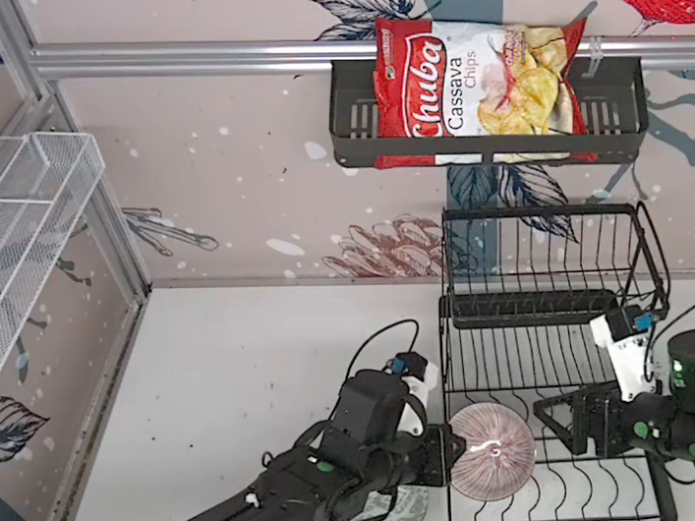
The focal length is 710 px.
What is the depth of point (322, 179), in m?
1.124
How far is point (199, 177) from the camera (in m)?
1.111
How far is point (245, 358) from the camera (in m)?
1.147
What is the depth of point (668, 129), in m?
1.067
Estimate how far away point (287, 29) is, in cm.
94.7
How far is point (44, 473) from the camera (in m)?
1.013
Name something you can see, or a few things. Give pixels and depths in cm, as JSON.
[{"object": "red cassava chips bag", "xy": [434, 80], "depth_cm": 88.3}]
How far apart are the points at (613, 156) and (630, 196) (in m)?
0.248
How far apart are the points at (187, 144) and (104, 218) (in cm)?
19.5
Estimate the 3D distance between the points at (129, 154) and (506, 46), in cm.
59.5
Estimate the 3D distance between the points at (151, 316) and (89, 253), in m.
0.137
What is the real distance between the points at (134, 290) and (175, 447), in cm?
36.2
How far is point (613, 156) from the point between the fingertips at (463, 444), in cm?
42.1
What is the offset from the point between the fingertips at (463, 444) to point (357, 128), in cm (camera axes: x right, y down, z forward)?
-13.8, -40.8, 7.7
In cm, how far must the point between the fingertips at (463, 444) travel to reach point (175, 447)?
44.2
